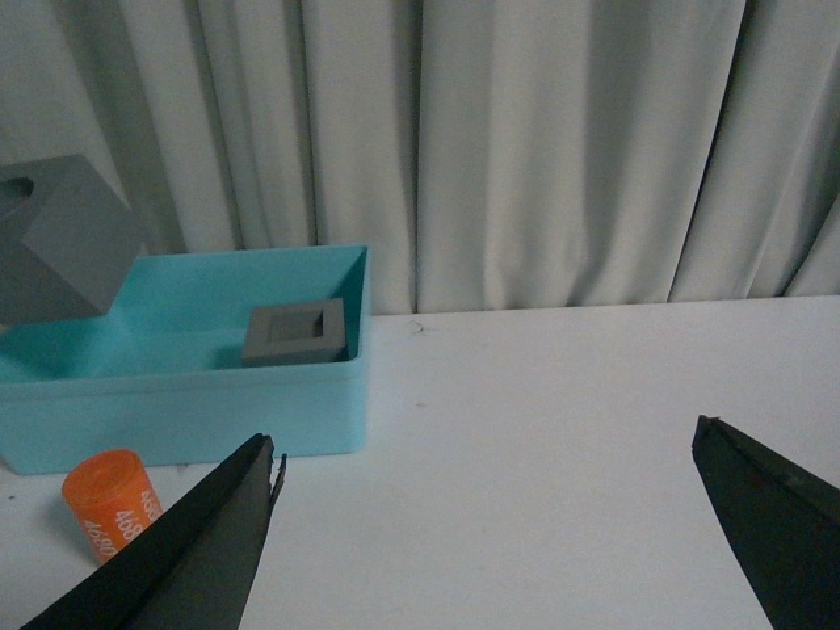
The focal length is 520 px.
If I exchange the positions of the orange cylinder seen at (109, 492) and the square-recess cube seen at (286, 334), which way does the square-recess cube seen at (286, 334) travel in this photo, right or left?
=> left
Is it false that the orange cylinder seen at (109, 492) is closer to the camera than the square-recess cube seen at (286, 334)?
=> no
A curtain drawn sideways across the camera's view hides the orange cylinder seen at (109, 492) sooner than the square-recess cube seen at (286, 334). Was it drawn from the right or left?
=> left
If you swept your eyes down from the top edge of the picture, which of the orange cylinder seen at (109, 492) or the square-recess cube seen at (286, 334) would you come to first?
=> the square-recess cube
